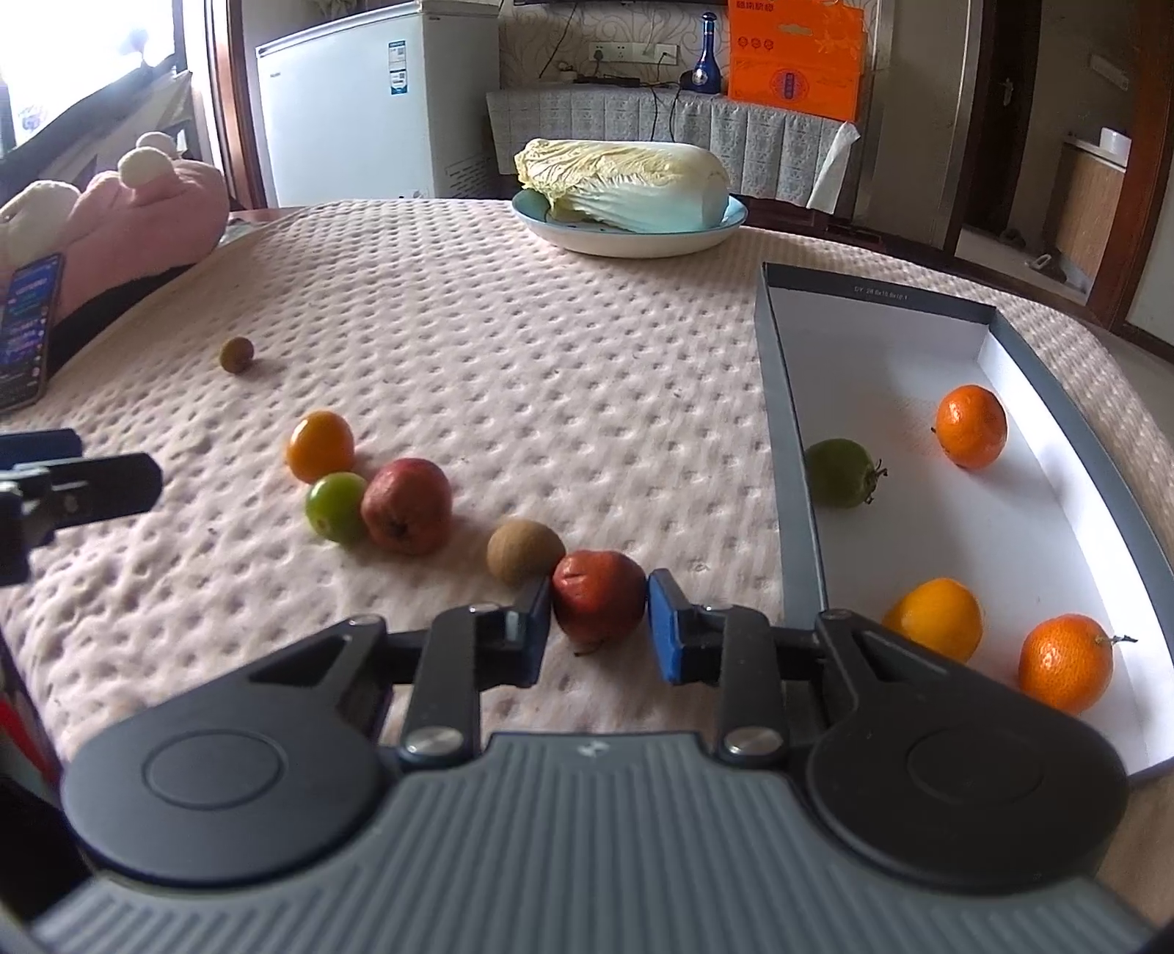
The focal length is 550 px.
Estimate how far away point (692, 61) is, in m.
1.66
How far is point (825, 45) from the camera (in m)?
1.15
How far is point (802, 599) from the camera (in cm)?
15.3
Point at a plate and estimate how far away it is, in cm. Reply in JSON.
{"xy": [630, 241], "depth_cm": 38.0}
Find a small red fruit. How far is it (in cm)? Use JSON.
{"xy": [599, 595], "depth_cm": 13.4}
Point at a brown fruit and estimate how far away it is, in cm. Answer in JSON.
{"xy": [525, 551], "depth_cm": 17.3}
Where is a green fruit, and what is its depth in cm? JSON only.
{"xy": [841, 472], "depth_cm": 19.7}
